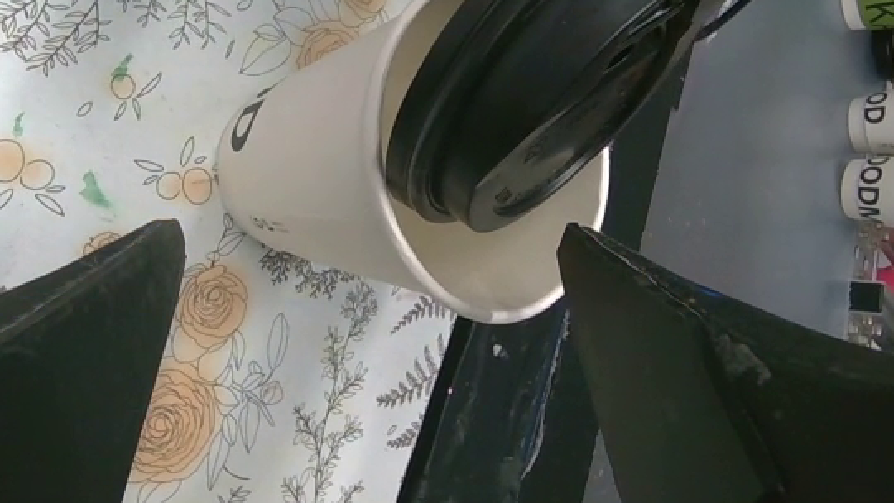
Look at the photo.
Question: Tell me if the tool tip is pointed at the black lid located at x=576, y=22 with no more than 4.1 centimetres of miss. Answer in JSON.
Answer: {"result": false}

